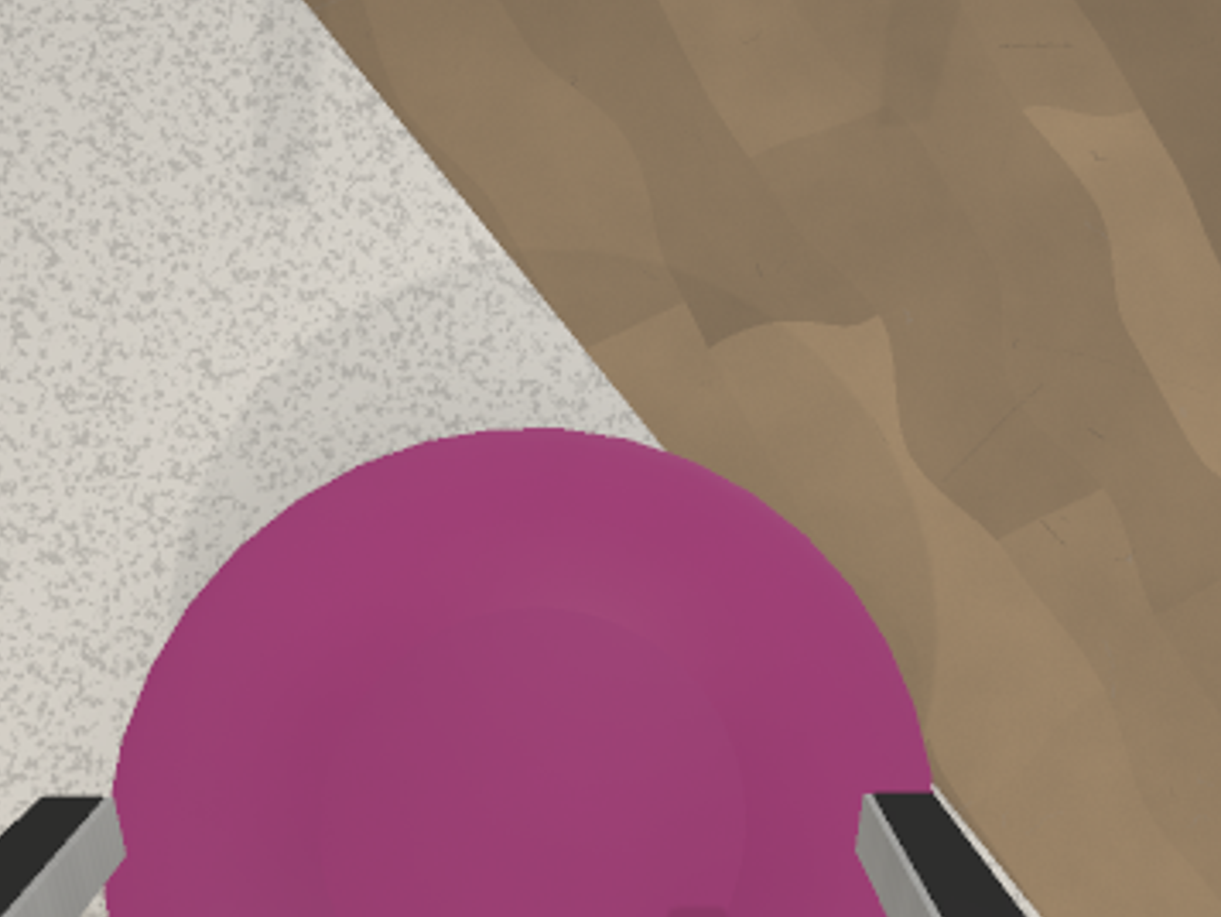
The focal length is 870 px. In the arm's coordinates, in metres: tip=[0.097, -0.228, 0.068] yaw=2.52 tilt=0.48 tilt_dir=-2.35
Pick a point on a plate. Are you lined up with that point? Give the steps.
Plate: at (514, 846)
Spot straight below the gripper: (495, 781)
Offset right in the picture ≈ 0.005 m
Offset up in the picture ≈ -0.012 m
Picture right, in the arm's axes = (cos(yaw), sin(yaw)) = (cos(2.52), sin(2.52)) = (-0.813, 0.582)
Picture up, in the arm's axes = (-sin(yaw), cos(yaw)) = (-0.582, -0.813)
Move = offset right × picture right + offset up × picture up = 0.005 × (-0.813, 0.582) + (-0.012) × (-0.582, -0.813) = (0.003, 0.013) m
Target = tip + move = (0.097, -0.228) + (0.003, 0.013) = (0.100, -0.215) m
Length of the move = √(0.003² + 0.013²) = 0.013 m
Lined up (within 0.02 m)? 0.013 < 0.02, so yes
